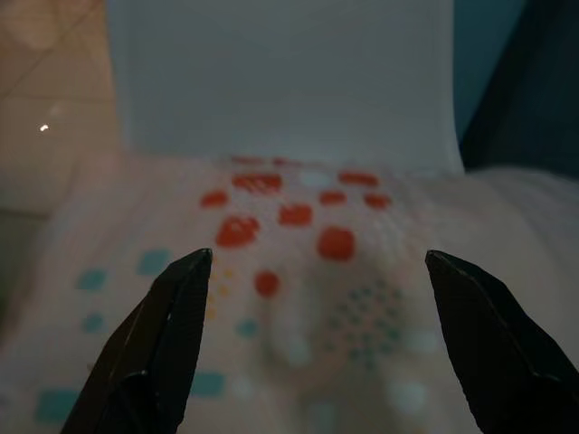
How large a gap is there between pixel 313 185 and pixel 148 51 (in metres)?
0.214

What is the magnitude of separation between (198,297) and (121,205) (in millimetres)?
266

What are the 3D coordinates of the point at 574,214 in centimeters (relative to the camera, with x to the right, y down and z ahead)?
(24.7, 0.1, 31.6)

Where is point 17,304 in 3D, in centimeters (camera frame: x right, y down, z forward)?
(-22.7, 7.6, 30.5)

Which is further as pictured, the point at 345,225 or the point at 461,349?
the point at 345,225

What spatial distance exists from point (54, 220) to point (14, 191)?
74.5 cm

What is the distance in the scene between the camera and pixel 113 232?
1.031 ft

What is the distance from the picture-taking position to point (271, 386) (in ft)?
0.811

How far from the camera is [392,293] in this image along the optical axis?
272 mm

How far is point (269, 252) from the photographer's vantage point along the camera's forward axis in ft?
0.952

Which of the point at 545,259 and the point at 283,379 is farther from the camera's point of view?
the point at 545,259

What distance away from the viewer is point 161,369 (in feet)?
0.231

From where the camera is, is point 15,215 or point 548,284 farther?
point 15,215

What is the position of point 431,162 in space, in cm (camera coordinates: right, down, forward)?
(17.8, -6.4, 45.7)

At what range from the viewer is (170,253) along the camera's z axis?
297mm

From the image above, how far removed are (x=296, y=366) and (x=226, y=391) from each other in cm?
5.0

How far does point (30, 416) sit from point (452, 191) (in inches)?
15.00

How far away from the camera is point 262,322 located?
264 mm

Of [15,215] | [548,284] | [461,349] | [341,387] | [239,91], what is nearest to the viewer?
[461,349]

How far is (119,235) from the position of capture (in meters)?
0.312

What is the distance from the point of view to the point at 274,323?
26.3 cm

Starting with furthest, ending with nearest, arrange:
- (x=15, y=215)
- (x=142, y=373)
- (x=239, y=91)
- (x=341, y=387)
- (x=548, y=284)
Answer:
(x=15, y=215), (x=239, y=91), (x=548, y=284), (x=341, y=387), (x=142, y=373)
